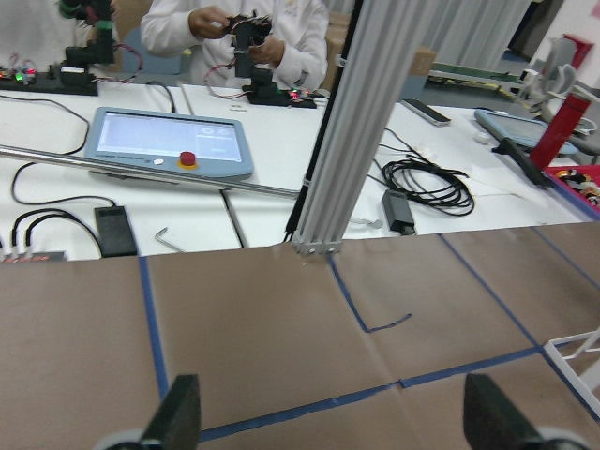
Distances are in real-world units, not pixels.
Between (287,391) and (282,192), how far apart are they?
36.9 cm

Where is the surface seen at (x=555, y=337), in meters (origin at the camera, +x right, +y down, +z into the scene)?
(0.342, 0.149, 0.586)

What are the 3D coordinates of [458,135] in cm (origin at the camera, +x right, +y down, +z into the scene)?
(38.6, -22.6, 107.3)

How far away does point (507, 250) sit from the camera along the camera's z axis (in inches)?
27.54

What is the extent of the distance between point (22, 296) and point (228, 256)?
21.9cm

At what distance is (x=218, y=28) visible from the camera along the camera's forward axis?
3.177ft

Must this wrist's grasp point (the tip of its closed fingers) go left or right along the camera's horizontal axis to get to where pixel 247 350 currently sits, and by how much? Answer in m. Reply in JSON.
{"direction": "left", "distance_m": 0.071}

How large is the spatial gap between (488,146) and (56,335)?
3.272 feet

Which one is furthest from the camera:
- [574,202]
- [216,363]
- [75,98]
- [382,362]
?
[574,202]

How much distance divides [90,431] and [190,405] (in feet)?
1.009

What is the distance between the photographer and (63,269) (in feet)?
1.552

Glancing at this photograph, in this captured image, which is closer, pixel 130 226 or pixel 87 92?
pixel 130 226

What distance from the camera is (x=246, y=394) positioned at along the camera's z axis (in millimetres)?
428

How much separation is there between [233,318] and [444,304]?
0.916 ft

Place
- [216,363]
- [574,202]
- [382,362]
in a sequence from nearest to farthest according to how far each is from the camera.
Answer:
[216,363] → [382,362] → [574,202]

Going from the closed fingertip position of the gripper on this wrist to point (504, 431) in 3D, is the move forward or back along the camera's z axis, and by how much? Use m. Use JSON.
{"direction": "back", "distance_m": 0.044}

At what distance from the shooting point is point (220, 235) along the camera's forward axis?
0.611 metres

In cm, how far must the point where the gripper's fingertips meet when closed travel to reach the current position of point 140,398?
30.7

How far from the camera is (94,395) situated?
15.52 inches

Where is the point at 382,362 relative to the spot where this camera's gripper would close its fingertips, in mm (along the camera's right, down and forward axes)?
(77, 95, 327)

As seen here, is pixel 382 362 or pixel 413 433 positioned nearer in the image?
pixel 413 433

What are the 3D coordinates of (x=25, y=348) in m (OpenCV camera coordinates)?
(-0.260, 0.114, 0.407)

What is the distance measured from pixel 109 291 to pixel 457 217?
2.113ft

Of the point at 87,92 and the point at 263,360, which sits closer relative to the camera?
the point at 263,360

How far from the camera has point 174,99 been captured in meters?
0.894

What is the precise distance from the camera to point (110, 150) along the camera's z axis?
2.378 feet

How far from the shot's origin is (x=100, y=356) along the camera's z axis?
0.418 metres
